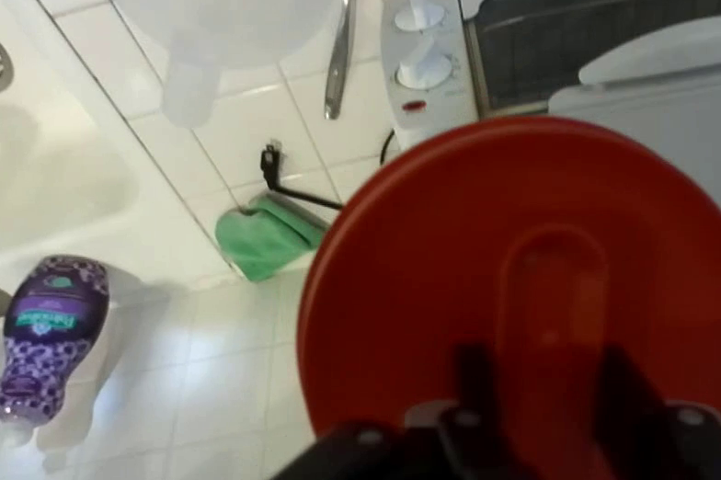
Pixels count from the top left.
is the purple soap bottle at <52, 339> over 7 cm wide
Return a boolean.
true
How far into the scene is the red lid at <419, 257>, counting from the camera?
I'd say 15 cm.
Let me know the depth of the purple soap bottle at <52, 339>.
74 cm or so.
